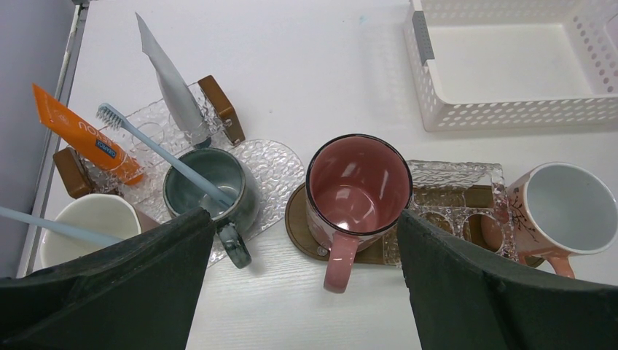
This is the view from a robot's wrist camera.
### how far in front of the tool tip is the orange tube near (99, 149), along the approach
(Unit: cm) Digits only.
13

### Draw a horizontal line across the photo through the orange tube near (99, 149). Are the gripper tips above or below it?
Below

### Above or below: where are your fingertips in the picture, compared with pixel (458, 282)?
Above

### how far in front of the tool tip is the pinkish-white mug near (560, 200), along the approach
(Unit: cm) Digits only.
10

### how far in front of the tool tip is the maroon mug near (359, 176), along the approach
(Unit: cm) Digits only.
13

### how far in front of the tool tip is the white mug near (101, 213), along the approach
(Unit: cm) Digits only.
7

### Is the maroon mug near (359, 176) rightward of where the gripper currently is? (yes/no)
Yes

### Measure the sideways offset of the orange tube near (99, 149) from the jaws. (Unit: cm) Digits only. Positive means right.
-21

